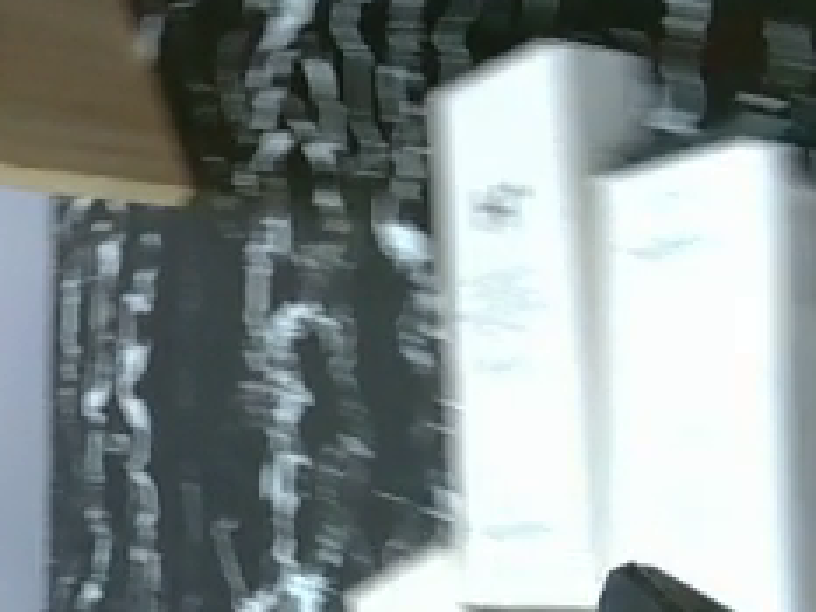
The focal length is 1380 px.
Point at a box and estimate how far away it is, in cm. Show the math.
Location: (537, 120)
Endpoints: (541, 43), (541, 610)
Apparent size = 610 - 43 = 567 px
Actual size: about 16.6 cm
Depth = focal length * actual size / apparent size = 1380 * 16.6 / 567 = 40.4 cm
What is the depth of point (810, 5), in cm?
36.8
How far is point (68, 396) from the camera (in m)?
0.762
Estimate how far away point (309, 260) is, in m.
0.566
